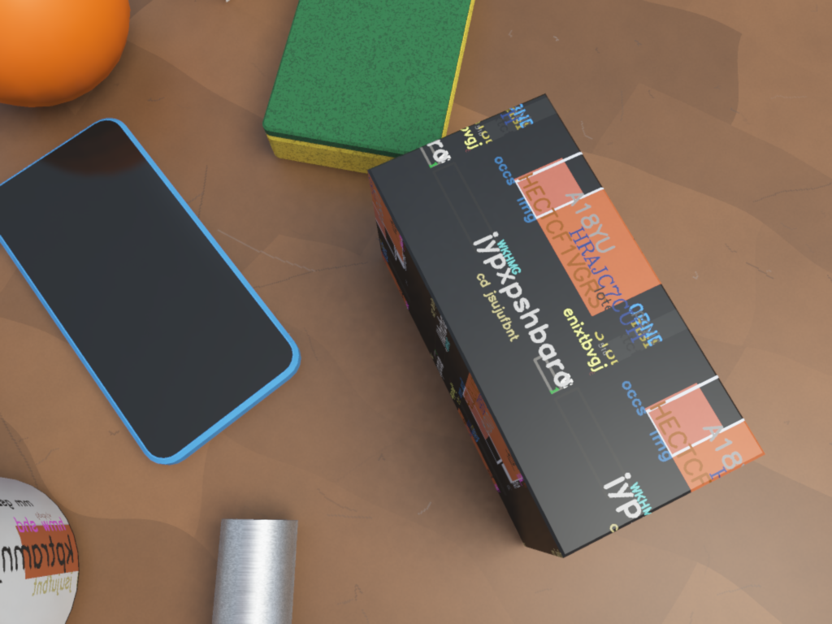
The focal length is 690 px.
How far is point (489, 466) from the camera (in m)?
0.251
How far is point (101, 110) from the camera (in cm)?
31.0
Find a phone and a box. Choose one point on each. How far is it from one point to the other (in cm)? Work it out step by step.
Phone: pixel (142, 292), depth: about 27.7 cm
Box: pixel (552, 330), depth: about 20.0 cm
Difference in the image plane: about 14.9 cm
Depth difference = 27.7 - 20.0 = 7.7 cm
Total distance = sqrt(difference in the image plane^2 + depth difference^2) = sqrt(14.9^2 + 7.7^2) = 16.8 cm
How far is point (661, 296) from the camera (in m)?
0.202
